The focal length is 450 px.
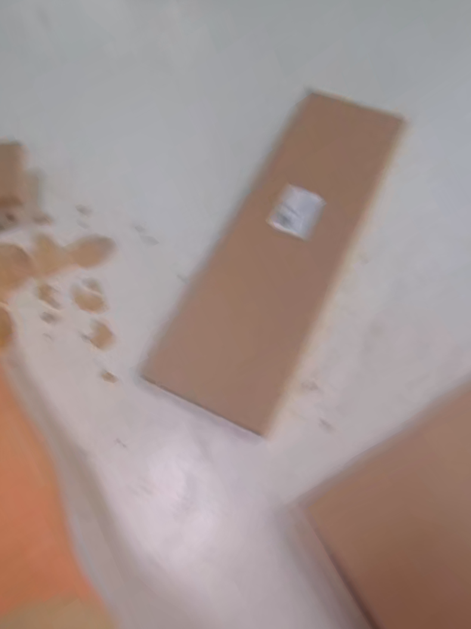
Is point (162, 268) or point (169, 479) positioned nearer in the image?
point (169, 479)

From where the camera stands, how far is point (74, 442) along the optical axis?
0.43m

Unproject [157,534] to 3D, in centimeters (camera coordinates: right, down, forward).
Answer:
(-6.7, 19.0, 39.4)

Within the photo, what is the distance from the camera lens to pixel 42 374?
45.0 centimetres

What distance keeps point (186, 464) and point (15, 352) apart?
20.9 cm

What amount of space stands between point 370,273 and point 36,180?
15.94 inches

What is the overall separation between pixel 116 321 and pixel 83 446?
0.13m

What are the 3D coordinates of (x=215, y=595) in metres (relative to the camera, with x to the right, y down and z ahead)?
(-0.017, 0.233, 0.377)

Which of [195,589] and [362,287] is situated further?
[362,287]

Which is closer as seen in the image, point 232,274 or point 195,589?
point 195,589

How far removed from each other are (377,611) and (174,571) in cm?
16.3

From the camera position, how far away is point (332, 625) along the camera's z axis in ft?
1.16

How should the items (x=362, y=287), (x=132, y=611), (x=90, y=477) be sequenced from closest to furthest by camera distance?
(x=132, y=611) < (x=90, y=477) < (x=362, y=287)

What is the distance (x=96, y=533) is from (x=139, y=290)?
23.6cm

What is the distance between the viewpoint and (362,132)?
0.52 metres

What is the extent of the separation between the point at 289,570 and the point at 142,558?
12.4 centimetres

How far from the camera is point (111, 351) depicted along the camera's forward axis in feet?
1.52

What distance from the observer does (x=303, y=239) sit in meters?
0.49

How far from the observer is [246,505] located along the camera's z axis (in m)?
0.40

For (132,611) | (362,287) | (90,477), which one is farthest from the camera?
(362,287)

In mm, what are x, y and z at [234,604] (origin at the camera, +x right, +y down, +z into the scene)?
(-1, 238, 373)

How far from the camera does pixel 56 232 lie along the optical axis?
52.7 centimetres

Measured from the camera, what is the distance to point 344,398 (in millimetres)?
431
